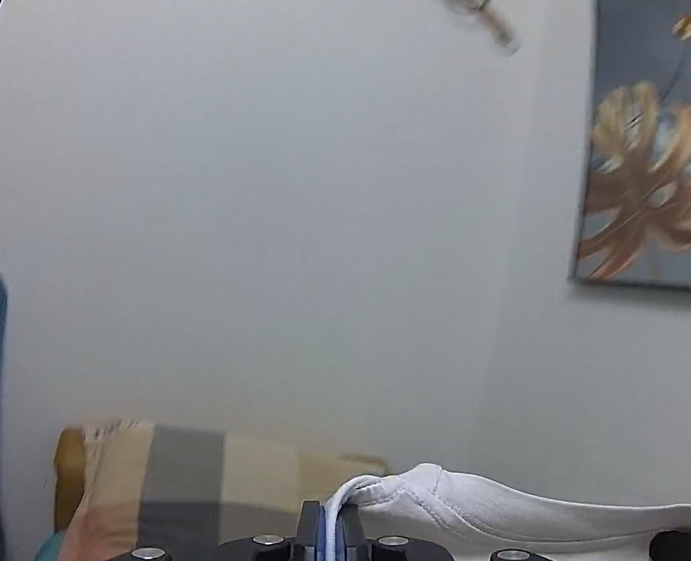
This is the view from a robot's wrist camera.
Is it more than 200 cm from the camera to the spot at pixel (350, 8)?
(A) No
(B) Yes
(A) No
Hey, which is nearer the camera, the spot at pixel (504, 307) or the spot at pixel (180, 148)?
(A) the spot at pixel (504, 307)
(B) the spot at pixel (180, 148)
(B) the spot at pixel (180, 148)
distance from camera to the spot at pixel (344, 18)?
(A) 145 cm
(B) 459 cm
(C) 81 cm
(D) 258 cm
(A) 145 cm
Depth reading at the spot at pixel (431, 356)?
(A) 60 cm
(B) 38 cm
(C) 150 cm
(D) 95 cm
(C) 150 cm
Estimate, in the real 3D scene, the distance from the spot at pixel (180, 148) to the spot at pixel (504, 307).
(A) 181 cm
(B) 53 cm
(C) 98 cm
(C) 98 cm
From the spot at pixel (431, 356), how far is the spot at pixel (219, 412)?
(A) 103 cm
(B) 59 cm
(B) 59 cm
Say the depth of the spot at pixel (360, 318).
(A) 144 cm
(B) 208 cm
(A) 144 cm
